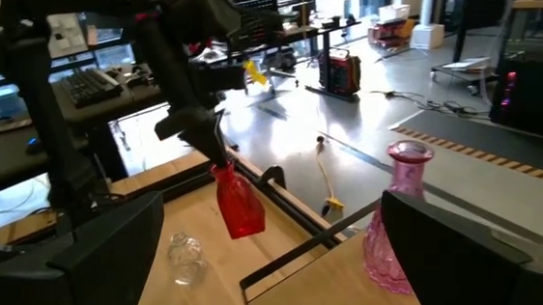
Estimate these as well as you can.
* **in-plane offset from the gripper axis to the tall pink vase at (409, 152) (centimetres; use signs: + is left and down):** (-12, 4)
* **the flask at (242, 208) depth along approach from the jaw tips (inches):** 11
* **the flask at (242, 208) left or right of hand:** left
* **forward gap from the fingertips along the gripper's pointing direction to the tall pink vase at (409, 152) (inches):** 6
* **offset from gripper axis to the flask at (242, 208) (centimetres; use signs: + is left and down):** (2, 17)
